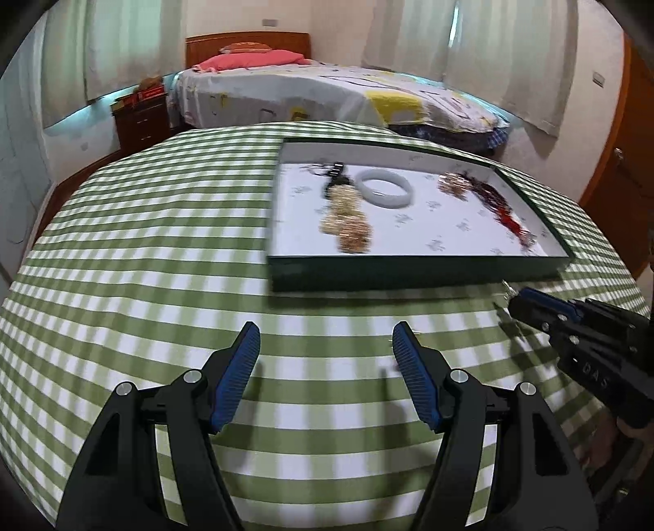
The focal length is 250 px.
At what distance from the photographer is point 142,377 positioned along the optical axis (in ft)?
0.371

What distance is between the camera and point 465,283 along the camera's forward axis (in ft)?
0.610

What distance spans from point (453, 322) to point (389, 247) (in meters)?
0.082

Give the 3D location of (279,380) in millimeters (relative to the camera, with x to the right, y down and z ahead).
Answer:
(-26, 65, 128)

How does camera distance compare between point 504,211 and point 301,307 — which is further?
point 504,211

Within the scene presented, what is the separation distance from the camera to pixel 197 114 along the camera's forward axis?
1228 mm

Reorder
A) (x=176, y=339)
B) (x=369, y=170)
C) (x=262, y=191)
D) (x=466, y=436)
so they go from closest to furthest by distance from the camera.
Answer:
1. (x=466, y=436)
2. (x=176, y=339)
3. (x=262, y=191)
4. (x=369, y=170)

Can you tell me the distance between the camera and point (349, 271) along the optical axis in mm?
158

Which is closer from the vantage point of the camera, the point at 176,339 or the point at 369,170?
the point at 176,339

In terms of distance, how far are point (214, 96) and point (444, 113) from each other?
1.064 m

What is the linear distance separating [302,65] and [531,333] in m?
2.181

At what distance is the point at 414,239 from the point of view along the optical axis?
0.720 ft

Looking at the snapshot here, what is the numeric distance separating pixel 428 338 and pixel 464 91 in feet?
6.178

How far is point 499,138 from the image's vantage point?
3.721ft

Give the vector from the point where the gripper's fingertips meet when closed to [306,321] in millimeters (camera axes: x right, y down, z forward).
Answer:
(-13, 2, 26)

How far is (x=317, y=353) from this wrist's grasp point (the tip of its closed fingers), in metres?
0.022

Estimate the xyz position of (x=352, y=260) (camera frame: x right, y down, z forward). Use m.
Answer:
(0.015, -0.002, 0.150)

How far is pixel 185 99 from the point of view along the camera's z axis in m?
1.304

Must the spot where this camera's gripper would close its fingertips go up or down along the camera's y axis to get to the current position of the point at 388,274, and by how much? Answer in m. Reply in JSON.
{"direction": "up", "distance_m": 0.028}

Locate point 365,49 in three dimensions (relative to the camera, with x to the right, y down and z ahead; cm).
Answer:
(33.2, -187.1, 158.7)

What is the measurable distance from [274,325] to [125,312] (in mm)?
118

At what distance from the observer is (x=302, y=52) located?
2012 mm

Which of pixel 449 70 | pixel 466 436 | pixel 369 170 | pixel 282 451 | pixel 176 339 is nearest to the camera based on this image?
pixel 466 436

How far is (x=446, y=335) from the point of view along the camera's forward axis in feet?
0.508

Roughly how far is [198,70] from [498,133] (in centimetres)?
220.9

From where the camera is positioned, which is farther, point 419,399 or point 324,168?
point 324,168

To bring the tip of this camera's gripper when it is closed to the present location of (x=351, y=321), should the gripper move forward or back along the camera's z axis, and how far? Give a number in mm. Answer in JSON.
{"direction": "forward", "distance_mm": 29}
